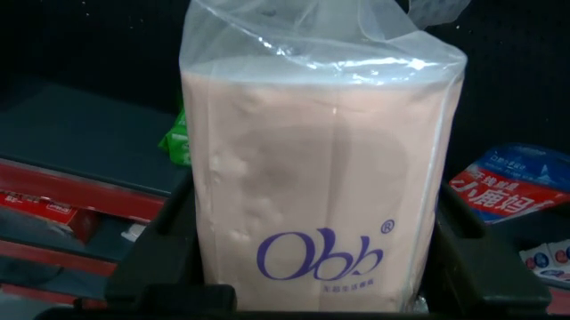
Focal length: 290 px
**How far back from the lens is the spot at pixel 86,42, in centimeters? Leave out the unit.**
38.8

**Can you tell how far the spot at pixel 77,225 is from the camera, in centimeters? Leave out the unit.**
64.4

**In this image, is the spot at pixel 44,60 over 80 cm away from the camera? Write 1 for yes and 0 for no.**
0

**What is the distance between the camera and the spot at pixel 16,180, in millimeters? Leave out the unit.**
364

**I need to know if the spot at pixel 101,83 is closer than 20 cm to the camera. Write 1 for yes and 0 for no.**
0

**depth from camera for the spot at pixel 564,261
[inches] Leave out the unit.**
15.8

